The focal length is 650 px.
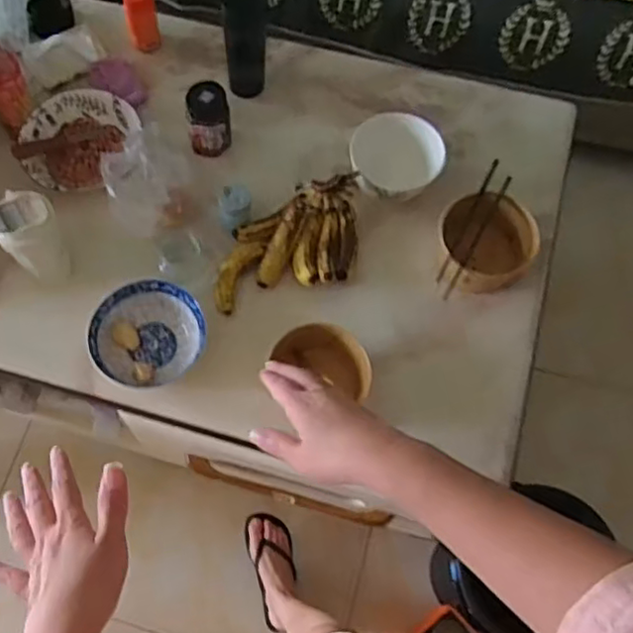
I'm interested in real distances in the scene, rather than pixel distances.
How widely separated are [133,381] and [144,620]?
58.7cm

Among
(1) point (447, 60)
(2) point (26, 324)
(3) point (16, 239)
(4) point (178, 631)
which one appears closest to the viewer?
(3) point (16, 239)

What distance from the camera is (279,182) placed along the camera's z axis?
1.029 m

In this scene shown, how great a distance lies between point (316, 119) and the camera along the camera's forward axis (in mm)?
1072

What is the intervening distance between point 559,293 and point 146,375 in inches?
39.38

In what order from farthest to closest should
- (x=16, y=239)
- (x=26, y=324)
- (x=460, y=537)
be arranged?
(x=26, y=324) > (x=16, y=239) > (x=460, y=537)

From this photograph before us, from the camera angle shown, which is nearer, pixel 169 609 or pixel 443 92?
pixel 443 92

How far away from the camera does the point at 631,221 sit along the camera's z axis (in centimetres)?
143.2

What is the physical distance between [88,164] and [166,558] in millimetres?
760

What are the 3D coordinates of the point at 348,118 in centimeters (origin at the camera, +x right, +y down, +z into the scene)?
(4.5, -30.5, 105.8)

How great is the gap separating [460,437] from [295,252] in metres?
0.357

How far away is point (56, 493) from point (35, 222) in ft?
1.710

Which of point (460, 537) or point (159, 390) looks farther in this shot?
point (159, 390)

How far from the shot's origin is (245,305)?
0.966m

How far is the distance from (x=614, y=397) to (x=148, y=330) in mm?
1053

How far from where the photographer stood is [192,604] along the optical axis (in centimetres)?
122.9

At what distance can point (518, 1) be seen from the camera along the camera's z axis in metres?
1.264

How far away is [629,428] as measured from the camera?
57.12 inches

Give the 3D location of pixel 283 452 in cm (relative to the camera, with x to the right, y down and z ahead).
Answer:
(-2.6, 10.5, 49.1)

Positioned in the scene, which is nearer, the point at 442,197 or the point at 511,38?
the point at 442,197

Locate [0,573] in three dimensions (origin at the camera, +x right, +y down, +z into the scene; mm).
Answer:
(-234, 189, 438)

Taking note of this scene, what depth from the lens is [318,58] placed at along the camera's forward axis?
1.125 metres

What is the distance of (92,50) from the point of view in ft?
3.582
